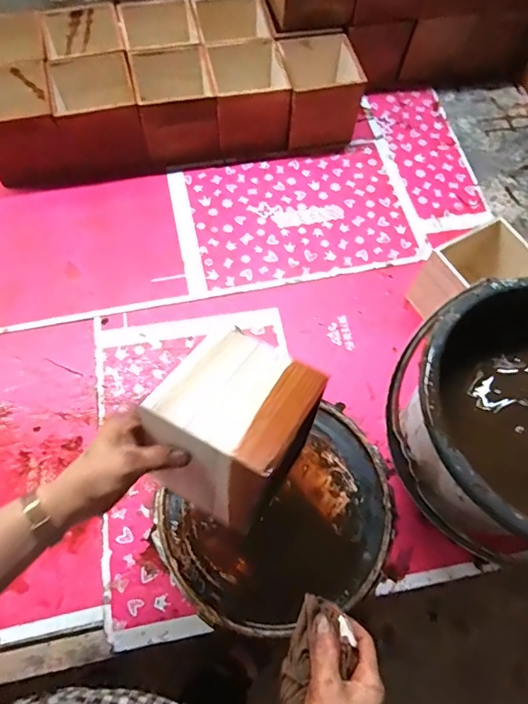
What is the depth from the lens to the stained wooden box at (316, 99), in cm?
83.2
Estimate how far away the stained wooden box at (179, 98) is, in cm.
81.2
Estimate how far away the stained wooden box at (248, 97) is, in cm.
82.4
